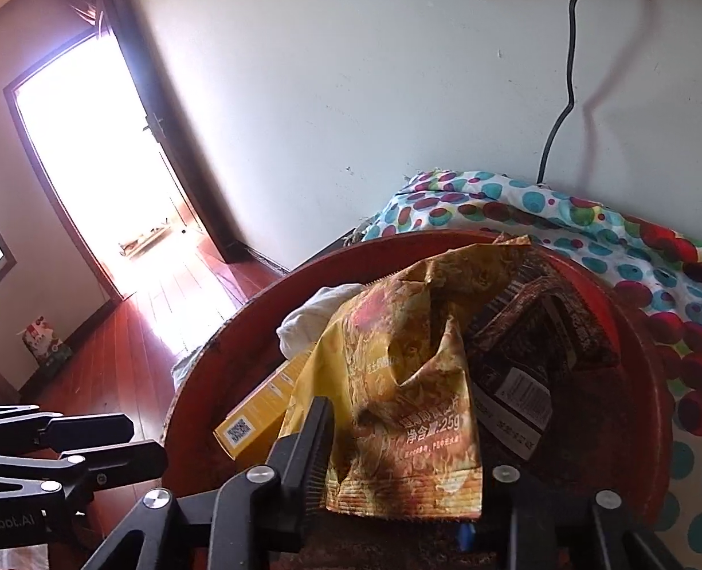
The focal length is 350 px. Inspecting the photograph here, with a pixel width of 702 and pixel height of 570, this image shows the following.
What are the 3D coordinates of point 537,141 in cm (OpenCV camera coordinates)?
(20.8, -16.9, 33.8)

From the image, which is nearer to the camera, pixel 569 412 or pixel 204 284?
pixel 569 412

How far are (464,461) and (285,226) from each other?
46.17 inches

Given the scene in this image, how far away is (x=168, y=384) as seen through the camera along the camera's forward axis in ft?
4.430

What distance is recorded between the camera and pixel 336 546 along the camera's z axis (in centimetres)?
15.5

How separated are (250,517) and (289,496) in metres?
0.013

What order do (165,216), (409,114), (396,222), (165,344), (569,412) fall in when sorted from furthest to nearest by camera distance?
(165,216), (165,344), (409,114), (396,222), (569,412)

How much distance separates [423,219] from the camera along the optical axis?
353 mm

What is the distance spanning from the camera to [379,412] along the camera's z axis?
0.103m

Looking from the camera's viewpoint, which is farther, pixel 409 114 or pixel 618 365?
pixel 409 114

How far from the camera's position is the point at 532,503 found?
0.058m

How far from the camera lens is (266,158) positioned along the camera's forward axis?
0.988 m

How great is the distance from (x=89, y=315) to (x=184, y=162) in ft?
5.104

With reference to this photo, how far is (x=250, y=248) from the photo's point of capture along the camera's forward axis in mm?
1881

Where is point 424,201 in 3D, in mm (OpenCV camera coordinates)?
(81, -94, 383)

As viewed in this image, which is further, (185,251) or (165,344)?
(185,251)

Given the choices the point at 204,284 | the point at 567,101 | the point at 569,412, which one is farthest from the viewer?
the point at 204,284

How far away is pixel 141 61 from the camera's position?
4.337 feet

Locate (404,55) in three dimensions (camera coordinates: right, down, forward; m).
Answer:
(0.066, -0.321, 0.410)

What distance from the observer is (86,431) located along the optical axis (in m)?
0.140

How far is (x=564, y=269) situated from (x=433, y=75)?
324 millimetres

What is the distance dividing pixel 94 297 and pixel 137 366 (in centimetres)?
117.0
